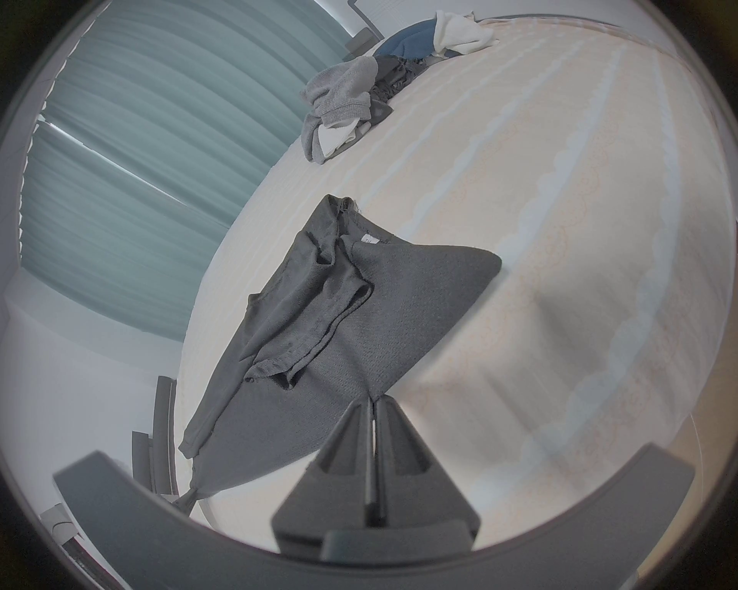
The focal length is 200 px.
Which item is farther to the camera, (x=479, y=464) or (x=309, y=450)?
(x=309, y=450)

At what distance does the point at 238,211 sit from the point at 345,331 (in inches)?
65.44

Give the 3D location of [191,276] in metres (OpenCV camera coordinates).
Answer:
(-1.613, -0.172, 1.422)

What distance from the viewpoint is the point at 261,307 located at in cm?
24.4

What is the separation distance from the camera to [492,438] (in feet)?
0.225

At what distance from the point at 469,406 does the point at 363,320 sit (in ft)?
0.268

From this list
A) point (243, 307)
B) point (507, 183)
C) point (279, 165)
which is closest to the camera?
point (507, 183)

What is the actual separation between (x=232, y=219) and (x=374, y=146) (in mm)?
1564

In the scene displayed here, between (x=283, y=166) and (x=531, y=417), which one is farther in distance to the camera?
(x=283, y=166)

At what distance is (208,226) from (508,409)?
1.865m

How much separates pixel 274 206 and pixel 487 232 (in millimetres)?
506

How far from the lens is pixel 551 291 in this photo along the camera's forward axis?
0.075 meters

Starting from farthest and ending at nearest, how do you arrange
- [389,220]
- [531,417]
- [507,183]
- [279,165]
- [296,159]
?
[279,165] → [296,159] → [389,220] → [507,183] → [531,417]

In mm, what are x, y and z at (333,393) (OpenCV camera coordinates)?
(-25, 67, 127)

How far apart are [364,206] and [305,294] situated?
0.359ft

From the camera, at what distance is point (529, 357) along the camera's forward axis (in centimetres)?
7.3

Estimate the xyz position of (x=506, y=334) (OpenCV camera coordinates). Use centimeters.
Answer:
(6.6, 1.9, 8.3)

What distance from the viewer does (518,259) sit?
90mm

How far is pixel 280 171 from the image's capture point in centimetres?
67.0

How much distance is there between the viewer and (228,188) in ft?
3.766

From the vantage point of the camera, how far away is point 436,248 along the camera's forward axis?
117mm

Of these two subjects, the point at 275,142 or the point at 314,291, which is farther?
the point at 275,142

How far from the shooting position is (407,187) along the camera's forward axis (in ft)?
0.550
